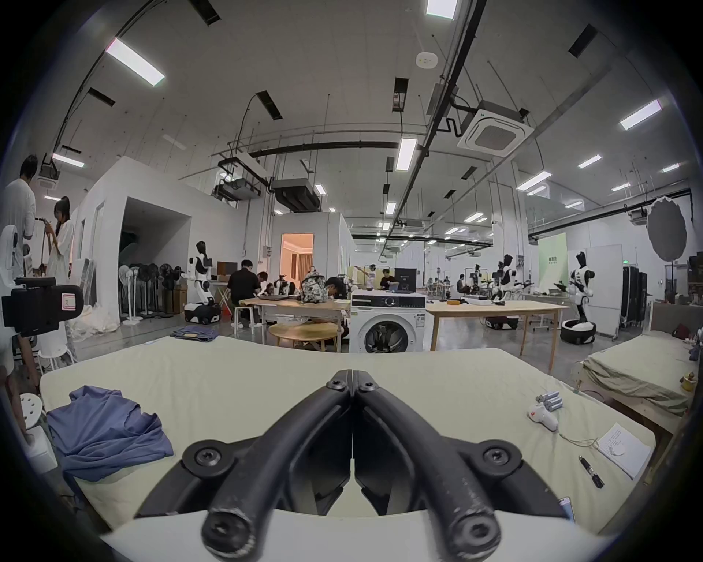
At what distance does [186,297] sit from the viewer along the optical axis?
12.759 ft

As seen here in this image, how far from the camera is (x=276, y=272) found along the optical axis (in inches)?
262.41

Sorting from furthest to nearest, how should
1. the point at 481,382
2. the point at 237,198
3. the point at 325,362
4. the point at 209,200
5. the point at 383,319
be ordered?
1. the point at 237,198
2. the point at 209,200
3. the point at 383,319
4. the point at 325,362
5. the point at 481,382

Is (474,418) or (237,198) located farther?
(237,198)

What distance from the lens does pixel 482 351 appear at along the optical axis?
1030 mm

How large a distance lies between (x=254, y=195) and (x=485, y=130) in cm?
610.9

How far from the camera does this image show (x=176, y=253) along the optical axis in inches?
158.11

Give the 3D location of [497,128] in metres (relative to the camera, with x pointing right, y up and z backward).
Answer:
(2.207, 2.308, -2.040)

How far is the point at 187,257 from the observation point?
13.096ft

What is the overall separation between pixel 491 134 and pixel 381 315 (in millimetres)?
3293

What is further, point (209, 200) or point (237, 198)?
point (237, 198)

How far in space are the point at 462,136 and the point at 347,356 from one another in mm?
3624

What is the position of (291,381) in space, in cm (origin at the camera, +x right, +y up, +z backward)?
(-23.0, -38.8, -72.2)

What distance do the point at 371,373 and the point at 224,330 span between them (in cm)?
324.1

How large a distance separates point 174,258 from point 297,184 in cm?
377.3

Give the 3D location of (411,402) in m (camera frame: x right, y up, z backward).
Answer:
(0.201, -0.406, -0.605)

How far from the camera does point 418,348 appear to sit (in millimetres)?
1574

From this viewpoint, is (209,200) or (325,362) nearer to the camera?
(325,362)

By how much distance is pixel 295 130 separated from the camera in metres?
4.811

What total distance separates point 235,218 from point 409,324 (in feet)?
20.781

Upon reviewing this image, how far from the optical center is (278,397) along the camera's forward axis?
60.2 centimetres

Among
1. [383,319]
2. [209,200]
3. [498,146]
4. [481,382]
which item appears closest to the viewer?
[481,382]

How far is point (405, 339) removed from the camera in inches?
62.66
